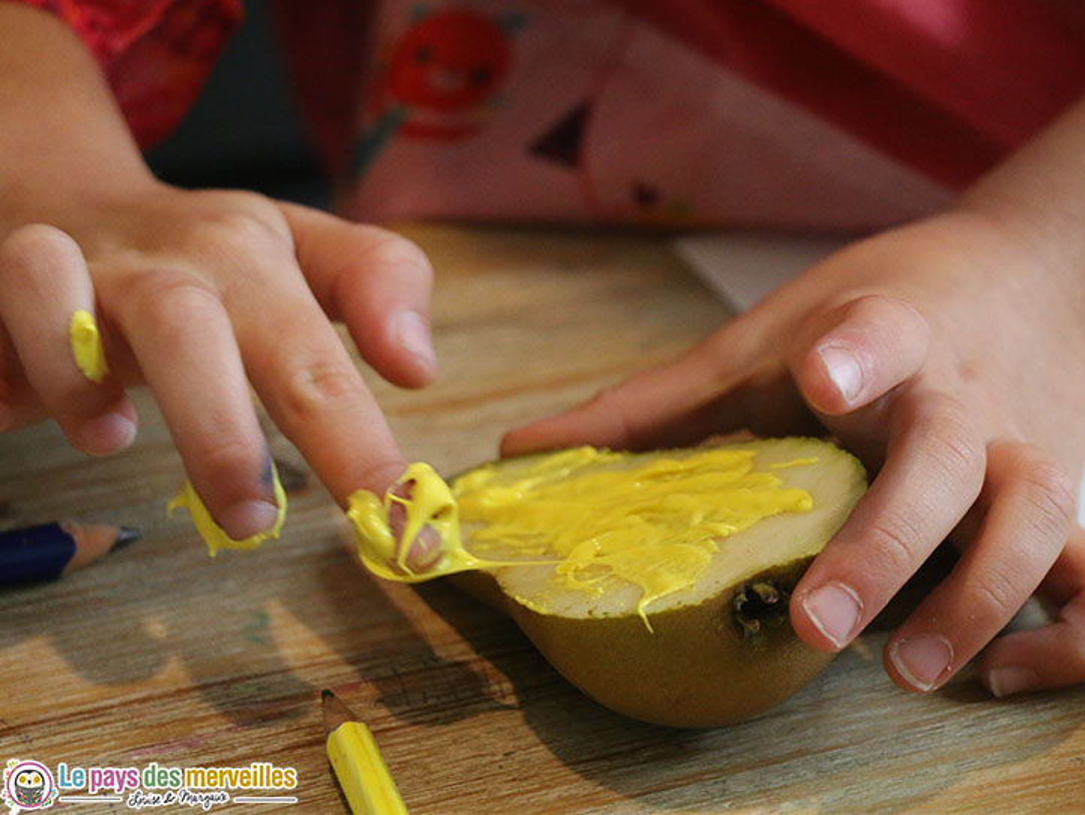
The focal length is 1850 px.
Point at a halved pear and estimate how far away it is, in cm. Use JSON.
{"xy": [684, 624], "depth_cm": 33.8}
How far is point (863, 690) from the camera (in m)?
0.363
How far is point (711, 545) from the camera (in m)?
0.353
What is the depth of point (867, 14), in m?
0.492
